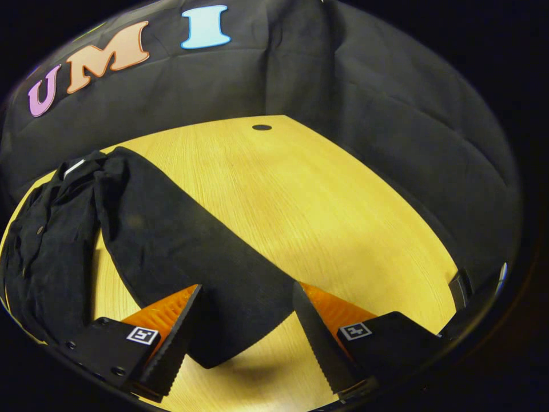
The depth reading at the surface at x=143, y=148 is 37.7 cm.
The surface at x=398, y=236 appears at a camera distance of 21.2 cm.
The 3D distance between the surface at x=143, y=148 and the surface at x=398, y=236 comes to 56.3 cm.
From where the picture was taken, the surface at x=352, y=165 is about 34.1 cm away.
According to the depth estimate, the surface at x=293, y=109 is 63.6 cm from the camera.
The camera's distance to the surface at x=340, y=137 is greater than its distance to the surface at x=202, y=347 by 68.0 cm.
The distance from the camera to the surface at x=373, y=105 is 56.9 cm.
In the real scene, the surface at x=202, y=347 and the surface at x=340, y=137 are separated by 90.8 cm, point to point.
